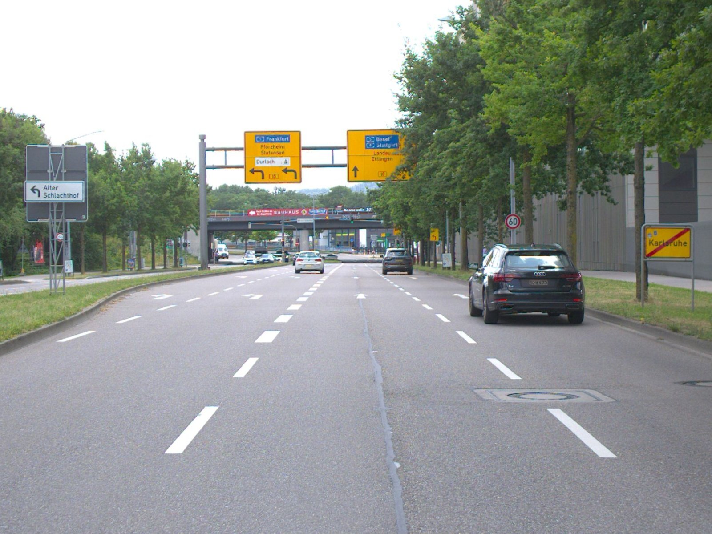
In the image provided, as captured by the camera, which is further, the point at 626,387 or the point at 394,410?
the point at 626,387

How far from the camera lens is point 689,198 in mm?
71844

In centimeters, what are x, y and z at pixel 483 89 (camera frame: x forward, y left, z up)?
(5264, -442, 609)

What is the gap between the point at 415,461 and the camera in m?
10.3

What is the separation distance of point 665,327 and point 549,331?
1834 mm

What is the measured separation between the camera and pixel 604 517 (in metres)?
8.30

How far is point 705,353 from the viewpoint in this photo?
20196 mm

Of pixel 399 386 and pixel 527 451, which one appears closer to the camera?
pixel 527 451

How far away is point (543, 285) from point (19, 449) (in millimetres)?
16034

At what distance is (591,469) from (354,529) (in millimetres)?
2603

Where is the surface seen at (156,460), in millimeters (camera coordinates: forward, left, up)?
(10281, 1345, -1294)

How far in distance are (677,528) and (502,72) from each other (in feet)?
125

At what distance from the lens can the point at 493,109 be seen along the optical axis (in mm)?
51576

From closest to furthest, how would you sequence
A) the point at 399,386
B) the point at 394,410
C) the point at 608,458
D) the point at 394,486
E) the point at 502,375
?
the point at 394,486 → the point at 608,458 → the point at 394,410 → the point at 399,386 → the point at 502,375

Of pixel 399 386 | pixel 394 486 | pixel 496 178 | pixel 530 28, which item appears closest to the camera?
pixel 394 486

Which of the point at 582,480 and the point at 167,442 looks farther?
the point at 167,442

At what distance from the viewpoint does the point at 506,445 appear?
36.3 feet

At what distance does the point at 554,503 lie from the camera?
8699 millimetres

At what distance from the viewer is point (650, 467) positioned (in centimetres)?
1019

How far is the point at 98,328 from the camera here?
25300 millimetres

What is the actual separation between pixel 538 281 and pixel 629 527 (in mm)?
18109

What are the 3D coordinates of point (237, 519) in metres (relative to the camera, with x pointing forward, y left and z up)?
(8.19, 0.63, -1.35)

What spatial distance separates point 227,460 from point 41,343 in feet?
37.9
